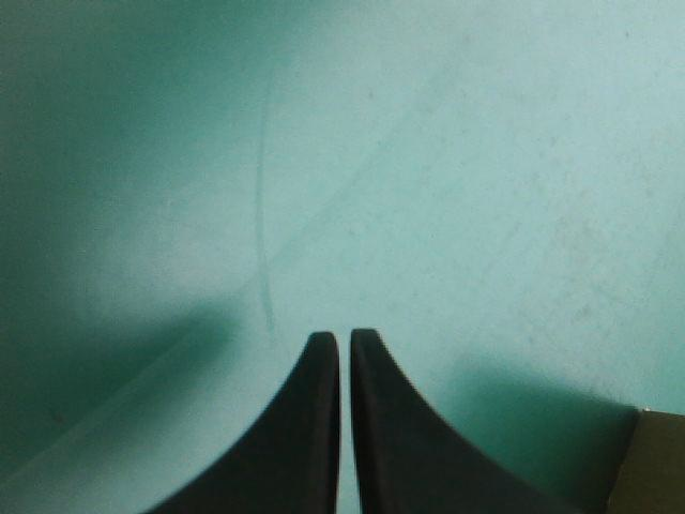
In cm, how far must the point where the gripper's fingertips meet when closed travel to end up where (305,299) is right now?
5.9

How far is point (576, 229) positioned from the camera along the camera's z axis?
246 mm

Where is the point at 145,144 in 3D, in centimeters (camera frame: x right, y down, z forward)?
(-5.6, -2.5, 15.5)

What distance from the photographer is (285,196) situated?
0.18 metres

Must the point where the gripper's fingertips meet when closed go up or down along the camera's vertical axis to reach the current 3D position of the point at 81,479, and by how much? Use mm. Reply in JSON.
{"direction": "down", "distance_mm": 35}

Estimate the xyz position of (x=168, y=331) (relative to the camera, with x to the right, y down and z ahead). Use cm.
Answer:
(-5.0, 2.9, 15.5)

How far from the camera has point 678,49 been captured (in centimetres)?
29.8

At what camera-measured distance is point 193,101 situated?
0.16 meters

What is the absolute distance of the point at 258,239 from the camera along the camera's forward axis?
0.560ft

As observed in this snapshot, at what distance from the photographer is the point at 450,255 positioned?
20.9 centimetres

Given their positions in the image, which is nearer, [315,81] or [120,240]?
[120,240]

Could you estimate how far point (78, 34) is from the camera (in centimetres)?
14.9

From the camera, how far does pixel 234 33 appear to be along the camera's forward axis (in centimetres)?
17.1

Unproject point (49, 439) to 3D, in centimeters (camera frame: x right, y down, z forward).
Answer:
(-7.5, 5.4, 13.9)

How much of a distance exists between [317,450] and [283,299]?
10.2cm

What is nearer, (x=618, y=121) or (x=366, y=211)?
(x=366, y=211)

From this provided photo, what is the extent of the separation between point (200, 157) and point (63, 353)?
6.7cm

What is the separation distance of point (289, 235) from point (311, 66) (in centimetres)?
5.9

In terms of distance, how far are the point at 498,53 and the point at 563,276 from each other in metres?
0.10

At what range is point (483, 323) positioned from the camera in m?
0.21

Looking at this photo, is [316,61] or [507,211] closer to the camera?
[316,61]

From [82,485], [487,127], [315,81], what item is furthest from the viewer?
[487,127]

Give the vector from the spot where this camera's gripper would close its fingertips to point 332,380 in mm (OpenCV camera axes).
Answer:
(-3, -5, -26)

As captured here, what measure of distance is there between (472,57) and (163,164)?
0.446 feet

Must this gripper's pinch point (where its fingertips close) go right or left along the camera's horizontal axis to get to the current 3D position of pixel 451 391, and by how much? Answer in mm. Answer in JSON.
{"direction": "right", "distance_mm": 42}

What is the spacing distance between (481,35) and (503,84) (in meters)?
0.02

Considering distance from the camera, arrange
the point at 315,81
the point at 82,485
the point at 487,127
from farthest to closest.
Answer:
the point at 487,127 → the point at 315,81 → the point at 82,485
